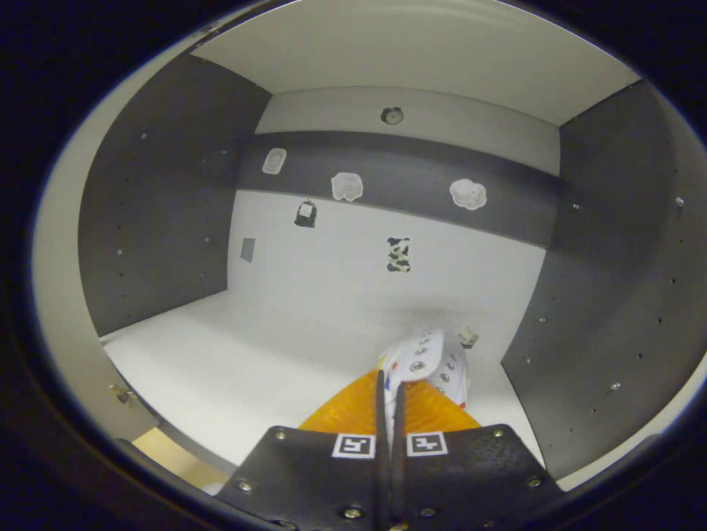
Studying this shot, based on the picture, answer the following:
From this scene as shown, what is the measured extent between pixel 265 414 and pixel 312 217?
28.1 cm

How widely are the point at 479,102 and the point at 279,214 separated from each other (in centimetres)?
36.0

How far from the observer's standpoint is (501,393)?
0.214 meters

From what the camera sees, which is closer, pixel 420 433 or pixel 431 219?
pixel 420 433

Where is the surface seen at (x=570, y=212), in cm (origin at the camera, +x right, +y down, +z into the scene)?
(25.6, -7.8, 18.8)

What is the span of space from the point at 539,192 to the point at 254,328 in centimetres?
45.9

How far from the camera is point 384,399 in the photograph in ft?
0.340

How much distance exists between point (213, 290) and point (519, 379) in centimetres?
50.5

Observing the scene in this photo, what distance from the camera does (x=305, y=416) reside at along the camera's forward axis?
0.173 m

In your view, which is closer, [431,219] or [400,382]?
[400,382]

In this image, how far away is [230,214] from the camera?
36.9 centimetres

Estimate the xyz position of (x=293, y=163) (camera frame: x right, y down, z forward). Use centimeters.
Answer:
(-9.6, -17.4, 32.1)

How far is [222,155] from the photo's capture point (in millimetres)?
294

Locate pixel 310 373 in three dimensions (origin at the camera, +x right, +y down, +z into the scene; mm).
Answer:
(-54, 140, 246)

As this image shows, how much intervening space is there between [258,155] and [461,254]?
363mm

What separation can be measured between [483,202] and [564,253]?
12.9 centimetres

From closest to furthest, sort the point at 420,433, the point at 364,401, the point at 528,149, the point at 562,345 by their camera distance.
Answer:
1. the point at 420,433
2. the point at 364,401
3. the point at 562,345
4. the point at 528,149

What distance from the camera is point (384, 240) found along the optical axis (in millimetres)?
307

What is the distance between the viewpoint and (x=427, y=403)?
0.095 metres

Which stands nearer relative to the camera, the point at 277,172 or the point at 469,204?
the point at 469,204

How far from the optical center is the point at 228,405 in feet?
0.524

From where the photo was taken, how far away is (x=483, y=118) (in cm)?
23.5

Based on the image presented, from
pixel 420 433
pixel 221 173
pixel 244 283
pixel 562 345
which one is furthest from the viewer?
pixel 244 283
